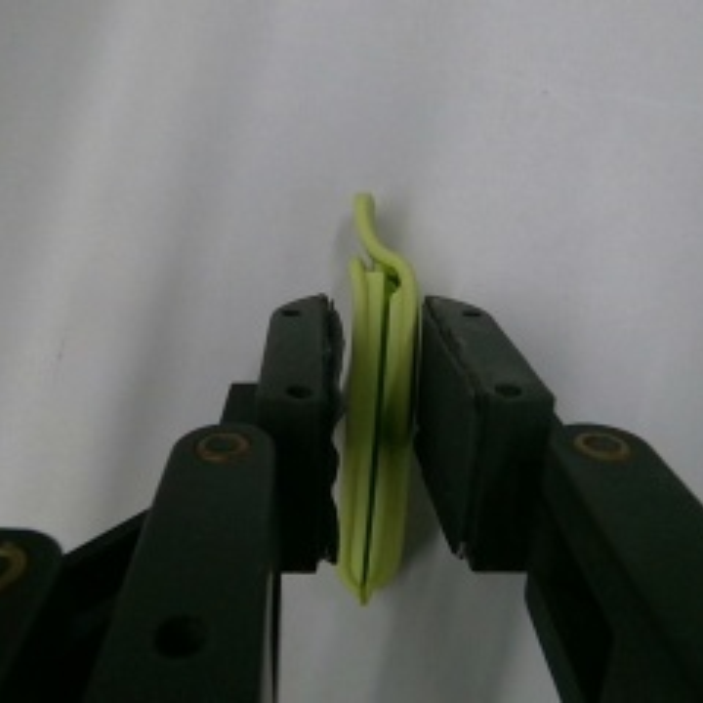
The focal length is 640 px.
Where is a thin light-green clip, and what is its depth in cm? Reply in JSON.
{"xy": [373, 464], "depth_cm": 9.5}
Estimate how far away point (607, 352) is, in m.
0.108
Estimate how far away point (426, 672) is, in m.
0.108
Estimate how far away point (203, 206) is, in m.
0.121
